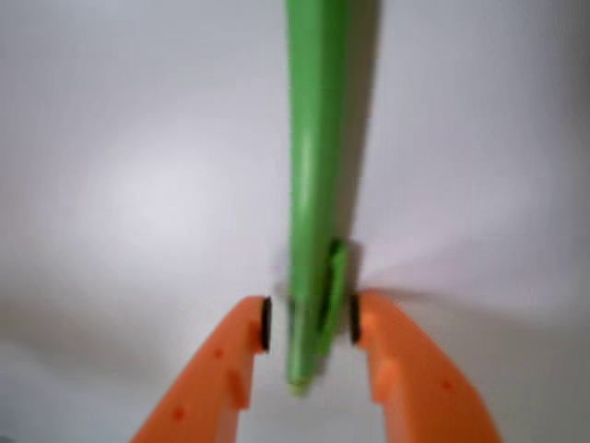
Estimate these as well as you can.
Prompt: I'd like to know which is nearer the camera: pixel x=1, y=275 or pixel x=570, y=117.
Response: pixel x=570, y=117

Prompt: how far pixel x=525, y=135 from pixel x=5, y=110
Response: approximately 6.4 inches

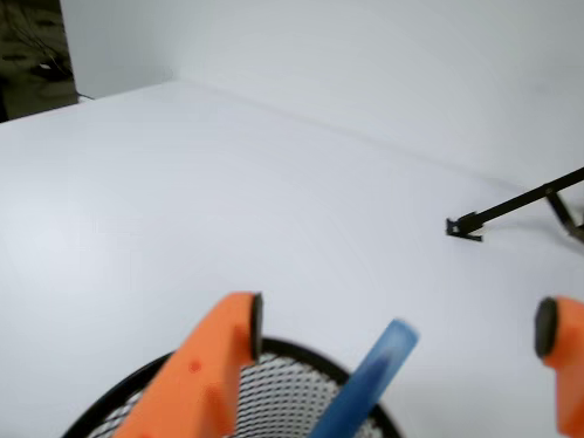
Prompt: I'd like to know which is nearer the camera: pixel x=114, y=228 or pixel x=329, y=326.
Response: pixel x=329, y=326

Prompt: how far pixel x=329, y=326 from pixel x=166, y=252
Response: approximately 5.2 inches

